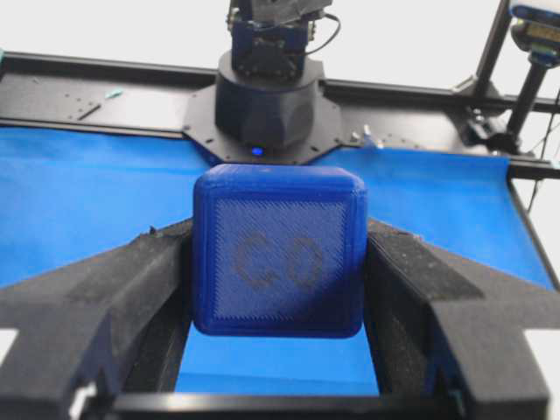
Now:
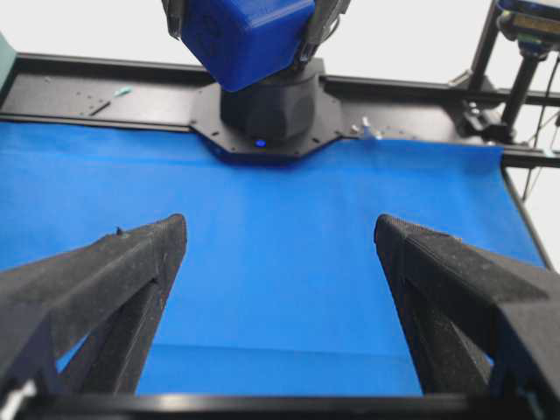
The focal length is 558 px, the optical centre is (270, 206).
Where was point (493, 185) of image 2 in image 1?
[498, 197]
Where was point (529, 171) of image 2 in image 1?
[536, 182]
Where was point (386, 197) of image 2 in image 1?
[387, 210]
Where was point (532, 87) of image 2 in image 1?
[540, 94]
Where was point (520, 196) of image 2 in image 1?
[526, 209]
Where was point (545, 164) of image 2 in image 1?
[552, 175]
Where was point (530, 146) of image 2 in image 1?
[537, 157]
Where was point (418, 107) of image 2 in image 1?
[421, 113]
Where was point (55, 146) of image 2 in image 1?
[41, 152]
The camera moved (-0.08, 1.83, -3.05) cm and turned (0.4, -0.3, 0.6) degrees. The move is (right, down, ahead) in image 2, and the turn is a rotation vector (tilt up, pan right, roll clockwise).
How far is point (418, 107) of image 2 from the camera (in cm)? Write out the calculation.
In image 1: (421, 113)
Lens distortion: small
Without the rotation = (421, 113) rotated by (-0.4, 0.3, -0.6) degrees = (423, 115)
Shift in y = 115 - 107 = 8 px, too small to triangulate
Depth ~ 86.3 cm
